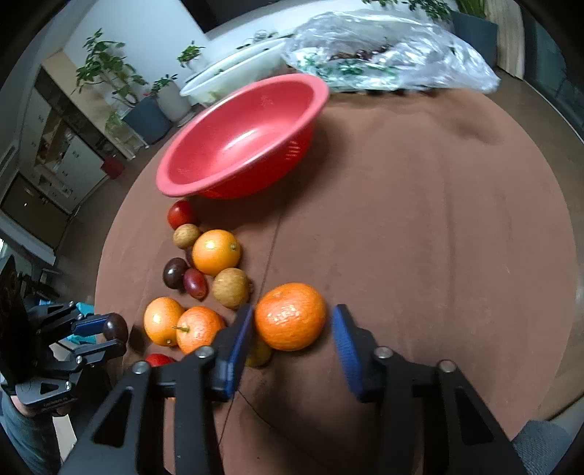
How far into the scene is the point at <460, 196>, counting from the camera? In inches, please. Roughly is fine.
5 in
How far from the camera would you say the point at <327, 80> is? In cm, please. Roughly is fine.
21 cm
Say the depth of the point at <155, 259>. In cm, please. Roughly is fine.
22 cm
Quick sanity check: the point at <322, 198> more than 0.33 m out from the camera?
no
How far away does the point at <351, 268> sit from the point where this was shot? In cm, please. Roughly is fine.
14 cm
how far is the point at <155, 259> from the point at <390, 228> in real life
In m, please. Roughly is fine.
0.24 m
